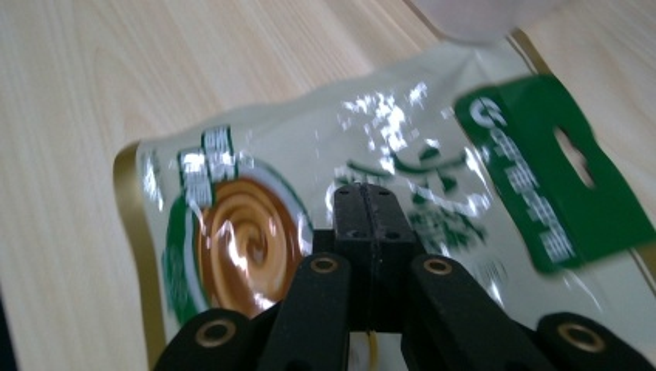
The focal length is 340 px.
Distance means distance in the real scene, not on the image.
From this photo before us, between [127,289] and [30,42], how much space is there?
14.2 centimetres

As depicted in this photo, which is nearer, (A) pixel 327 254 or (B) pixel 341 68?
(A) pixel 327 254

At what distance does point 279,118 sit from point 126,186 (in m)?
0.070

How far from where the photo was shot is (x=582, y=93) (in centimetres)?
13.5

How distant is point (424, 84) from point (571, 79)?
5.9 cm

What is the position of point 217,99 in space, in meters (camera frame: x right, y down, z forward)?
(-0.049, -0.038, 0.149)

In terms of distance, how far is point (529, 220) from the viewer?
0.121 metres

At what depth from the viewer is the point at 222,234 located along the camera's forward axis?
127 millimetres

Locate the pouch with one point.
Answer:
(403, 201)

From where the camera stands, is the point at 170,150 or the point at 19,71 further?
the point at 19,71

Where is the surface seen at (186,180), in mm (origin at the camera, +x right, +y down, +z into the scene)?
(-56, -2, 133)

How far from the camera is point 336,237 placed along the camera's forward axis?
2.96 inches

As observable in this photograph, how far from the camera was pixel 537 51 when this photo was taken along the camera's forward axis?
0.468ft

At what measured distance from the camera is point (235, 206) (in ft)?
0.424

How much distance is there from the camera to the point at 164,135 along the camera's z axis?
146 millimetres

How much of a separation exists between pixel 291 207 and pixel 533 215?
0.089 metres

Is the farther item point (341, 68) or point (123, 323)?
point (341, 68)

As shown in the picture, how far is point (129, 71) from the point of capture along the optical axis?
0.159 meters
